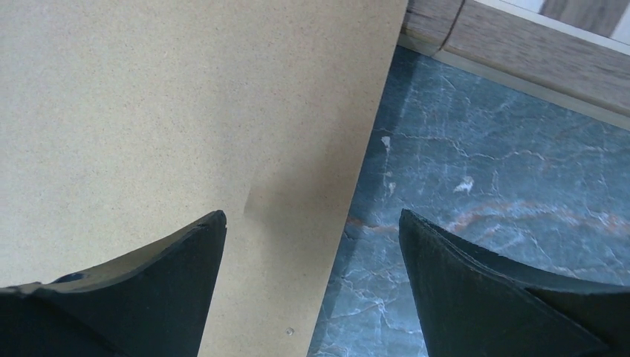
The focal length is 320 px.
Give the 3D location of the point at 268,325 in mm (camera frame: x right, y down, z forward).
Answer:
(-26, 83, 183)

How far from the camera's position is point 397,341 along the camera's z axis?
7.61 inches

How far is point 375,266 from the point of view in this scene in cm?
18.6

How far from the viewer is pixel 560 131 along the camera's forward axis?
6.26 inches

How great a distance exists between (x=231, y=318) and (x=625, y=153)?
0.737 ft

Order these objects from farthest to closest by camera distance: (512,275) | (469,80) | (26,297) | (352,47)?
(469,80)
(352,47)
(512,275)
(26,297)

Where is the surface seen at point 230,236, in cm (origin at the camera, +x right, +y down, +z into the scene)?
(-4.5, 3.1, 17.3)

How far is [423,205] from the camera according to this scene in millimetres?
175

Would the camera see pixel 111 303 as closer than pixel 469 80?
Yes

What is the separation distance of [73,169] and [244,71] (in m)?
0.118

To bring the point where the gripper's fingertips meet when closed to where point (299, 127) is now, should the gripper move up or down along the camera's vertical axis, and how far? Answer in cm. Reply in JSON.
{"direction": "up", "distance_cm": 4.2}

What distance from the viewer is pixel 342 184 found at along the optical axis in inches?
6.07

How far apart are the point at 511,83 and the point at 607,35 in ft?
0.115

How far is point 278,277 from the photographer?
0.570 ft

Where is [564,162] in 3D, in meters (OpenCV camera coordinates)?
(0.128, -0.009, 0.162)

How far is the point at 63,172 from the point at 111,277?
0.487 feet

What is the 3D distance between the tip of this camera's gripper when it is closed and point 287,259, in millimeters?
35

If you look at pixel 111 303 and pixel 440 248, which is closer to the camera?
pixel 111 303

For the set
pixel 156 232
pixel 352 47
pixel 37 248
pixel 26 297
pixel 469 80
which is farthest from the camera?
pixel 37 248

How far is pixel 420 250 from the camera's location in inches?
4.74

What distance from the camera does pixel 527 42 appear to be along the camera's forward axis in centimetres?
13.1

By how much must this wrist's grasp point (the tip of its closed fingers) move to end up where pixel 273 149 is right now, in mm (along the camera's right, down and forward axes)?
(-18, -32, 6)

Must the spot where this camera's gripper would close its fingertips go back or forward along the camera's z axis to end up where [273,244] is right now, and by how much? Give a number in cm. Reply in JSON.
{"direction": "forward", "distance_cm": 2.0}

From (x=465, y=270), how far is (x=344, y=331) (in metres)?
0.134

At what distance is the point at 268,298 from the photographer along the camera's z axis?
17.8 centimetres

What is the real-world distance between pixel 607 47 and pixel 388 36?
8.7cm

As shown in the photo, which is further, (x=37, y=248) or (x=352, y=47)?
(x=37, y=248)
